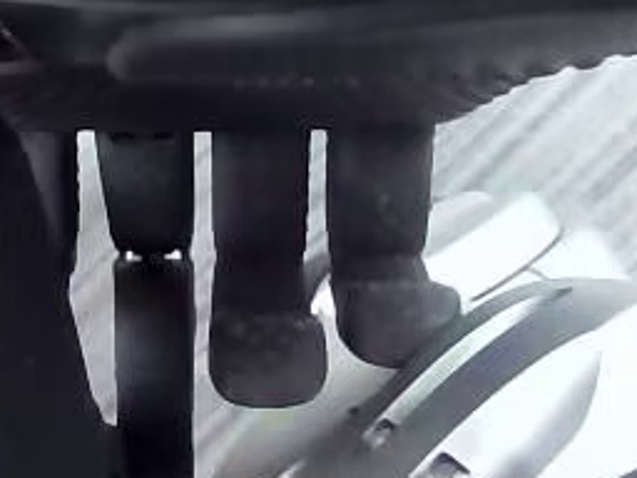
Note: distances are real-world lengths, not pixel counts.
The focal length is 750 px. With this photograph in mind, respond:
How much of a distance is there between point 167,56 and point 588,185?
0.61 meters

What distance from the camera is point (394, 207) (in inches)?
5.26

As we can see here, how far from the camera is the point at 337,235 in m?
0.14

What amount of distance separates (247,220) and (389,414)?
4.0 cm

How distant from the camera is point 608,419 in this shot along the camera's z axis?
102 millimetres

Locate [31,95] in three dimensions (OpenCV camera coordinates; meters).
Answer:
(-0.030, -0.015, 0.077)

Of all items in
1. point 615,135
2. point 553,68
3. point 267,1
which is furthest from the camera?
point 615,135

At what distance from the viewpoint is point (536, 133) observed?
64.0 cm

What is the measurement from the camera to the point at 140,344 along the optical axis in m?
0.13

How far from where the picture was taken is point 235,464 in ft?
0.50

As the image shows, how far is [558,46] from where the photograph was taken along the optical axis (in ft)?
0.22

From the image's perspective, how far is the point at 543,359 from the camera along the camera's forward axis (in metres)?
0.11

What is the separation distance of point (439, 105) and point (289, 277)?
1.87 inches

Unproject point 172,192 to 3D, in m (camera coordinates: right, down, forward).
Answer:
(-0.026, -0.008, 0.136)

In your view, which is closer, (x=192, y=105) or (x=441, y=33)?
(x=441, y=33)

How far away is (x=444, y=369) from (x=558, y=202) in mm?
535

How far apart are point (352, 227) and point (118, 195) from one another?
0.04 metres

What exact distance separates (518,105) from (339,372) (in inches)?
20.81

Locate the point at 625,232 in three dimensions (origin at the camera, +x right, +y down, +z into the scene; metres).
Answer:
(0.221, -0.001, 0.626)

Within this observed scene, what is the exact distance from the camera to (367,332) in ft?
0.44

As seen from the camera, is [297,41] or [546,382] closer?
[297,41]

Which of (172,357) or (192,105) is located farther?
(172,357)

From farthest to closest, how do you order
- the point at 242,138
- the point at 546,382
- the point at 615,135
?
the point at 615,135
the point at 242,138
the point at 546,382
